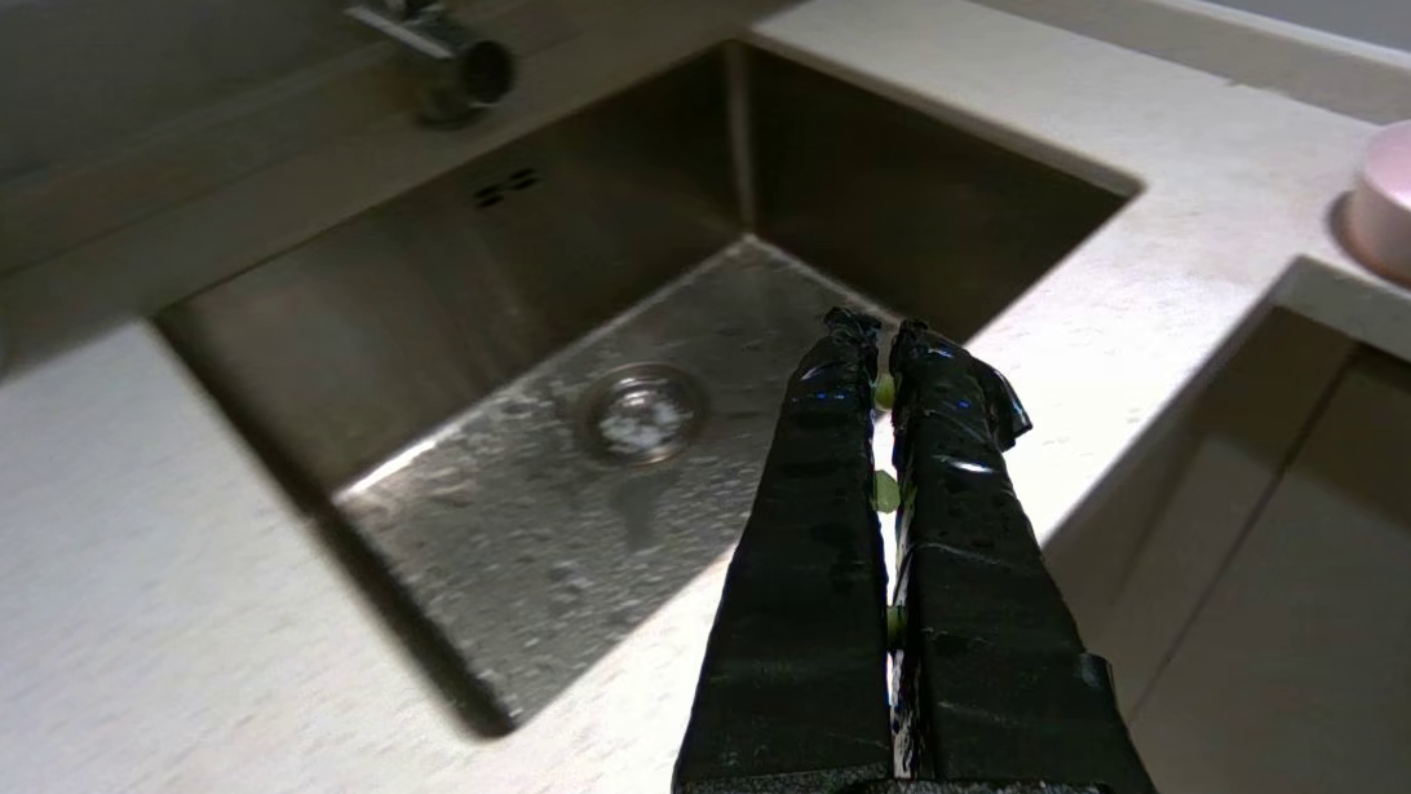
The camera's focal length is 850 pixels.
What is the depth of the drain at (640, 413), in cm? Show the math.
Physical size ≈ 10.3 cm
Endpoints: (581, 417), (704, 410)
Size in pixels = √((704 - 581)² + (417 - 410)²) = 123 px
Depth = focal length · physical size / size in pixels = 850 · 10.3 / 123 = 71.2 cm
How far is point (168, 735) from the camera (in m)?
0.315
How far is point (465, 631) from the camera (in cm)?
57.3
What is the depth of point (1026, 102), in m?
0.614
